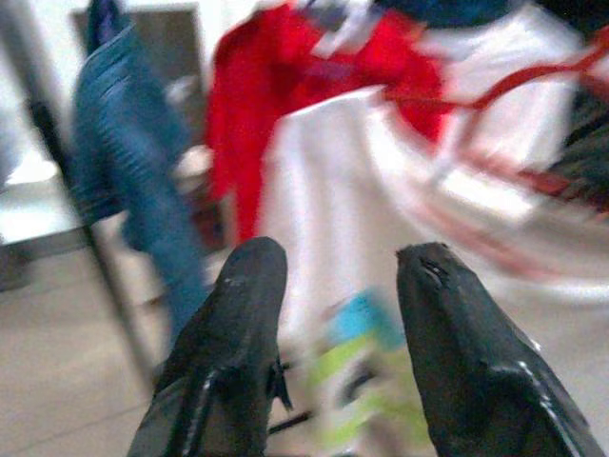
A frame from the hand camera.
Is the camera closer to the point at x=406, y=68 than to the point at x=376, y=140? No
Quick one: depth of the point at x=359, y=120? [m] 0.290 meters
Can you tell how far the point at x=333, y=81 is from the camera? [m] 0.540 meters
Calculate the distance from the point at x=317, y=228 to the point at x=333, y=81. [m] 0.271 meters
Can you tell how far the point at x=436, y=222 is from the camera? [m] 0.275 meters
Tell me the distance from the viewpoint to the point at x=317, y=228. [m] 0.365 meters
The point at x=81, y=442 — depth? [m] 0.859 meters
